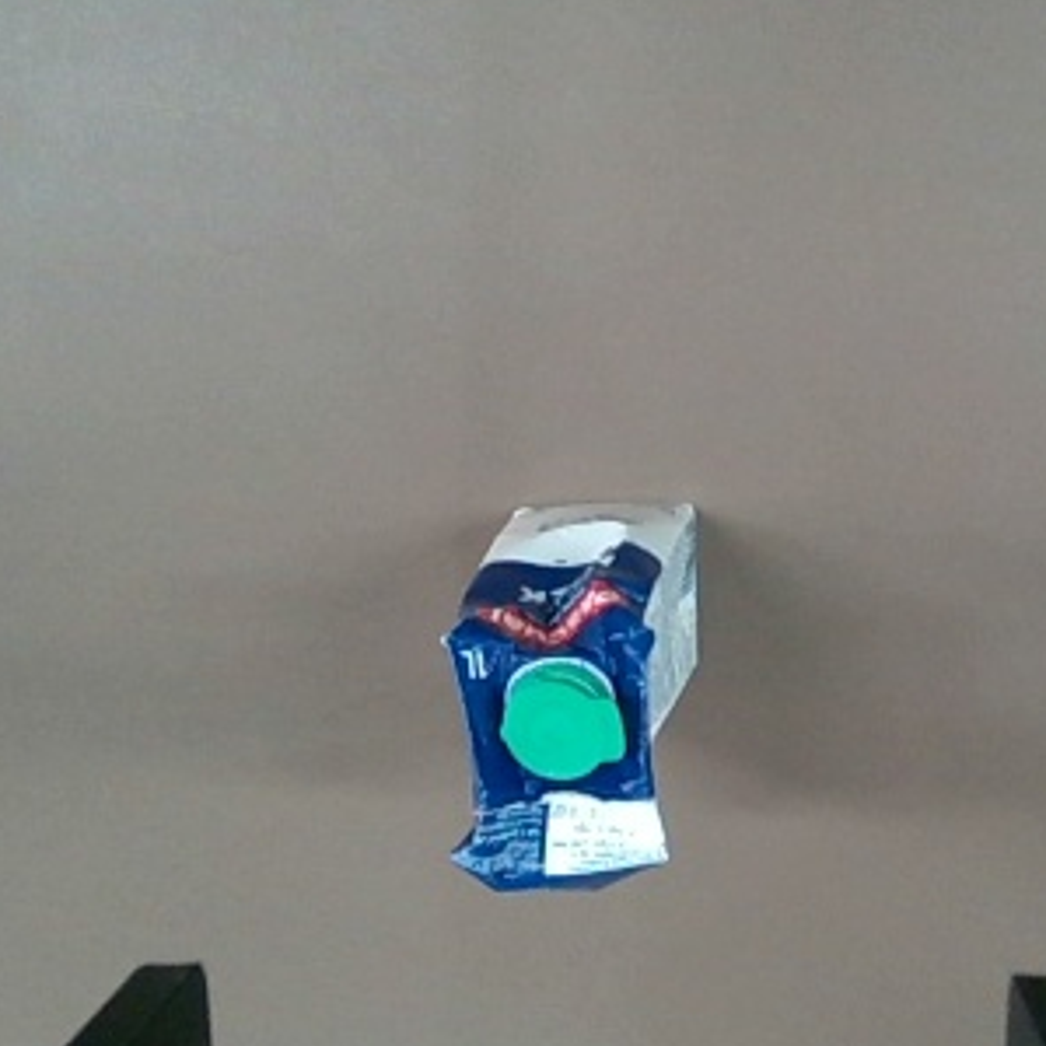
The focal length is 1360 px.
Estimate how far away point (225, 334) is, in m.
0.549
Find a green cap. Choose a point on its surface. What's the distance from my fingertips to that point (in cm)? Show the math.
Where the fingertips would meet: at (622, 1009), depth ~ 16.4 cm
Green cap: at (557, 718), depth ~ 37.4 cm
Ahead = object depth - fingertip depth = 37.4 - 16.4 = 21.0 cm
Right of the fingertips ~ -3.2 cm
Down from the fingertips ~ -0.4 cm
Straight-line distance = sqrt(ahead**2 + right**2 + down**2) = sqrt(21.0**2 + (-3.2)**2 + (-0.4)**2) = 21.2 cm
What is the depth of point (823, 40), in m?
0.521
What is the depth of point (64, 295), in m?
0.548
